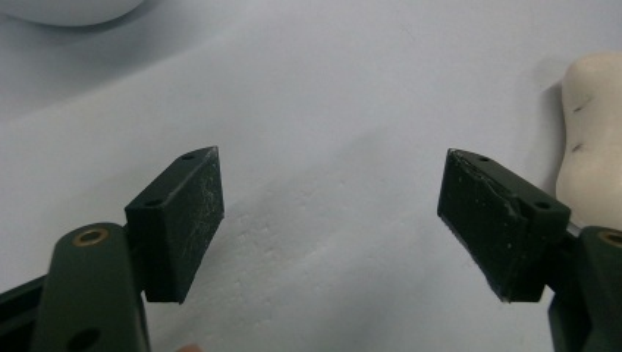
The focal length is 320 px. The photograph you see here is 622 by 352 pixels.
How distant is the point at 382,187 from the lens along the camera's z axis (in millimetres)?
139

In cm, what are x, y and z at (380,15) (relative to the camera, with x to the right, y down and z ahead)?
(3.8, -8.7, 17.1)

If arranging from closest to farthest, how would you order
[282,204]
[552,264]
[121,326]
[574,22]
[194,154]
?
[121,326], [552,264], [194,154], [282,204], [574,22]

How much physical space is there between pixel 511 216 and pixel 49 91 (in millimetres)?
173

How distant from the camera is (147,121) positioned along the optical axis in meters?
0.134

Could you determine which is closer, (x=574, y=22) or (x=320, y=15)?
(x=320, y=15)

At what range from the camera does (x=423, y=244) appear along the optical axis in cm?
13.3

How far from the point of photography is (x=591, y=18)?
0.644ft

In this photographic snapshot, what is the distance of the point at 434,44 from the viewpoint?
0.559 feet

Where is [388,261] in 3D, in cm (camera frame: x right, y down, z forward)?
(3.1, 3.5, 12.9)

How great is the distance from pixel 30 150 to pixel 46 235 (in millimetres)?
36

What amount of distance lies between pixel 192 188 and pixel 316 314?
0.222ft

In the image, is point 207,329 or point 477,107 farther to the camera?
point 477,107

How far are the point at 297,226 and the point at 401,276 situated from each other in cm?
4.6

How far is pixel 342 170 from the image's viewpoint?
13.9cm

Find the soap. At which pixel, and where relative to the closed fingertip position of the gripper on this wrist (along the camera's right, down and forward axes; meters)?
(591, 138), offset (0.117, -0.012, 0.029)

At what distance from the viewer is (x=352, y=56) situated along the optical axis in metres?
0.160

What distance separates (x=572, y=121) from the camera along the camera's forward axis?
150 mm
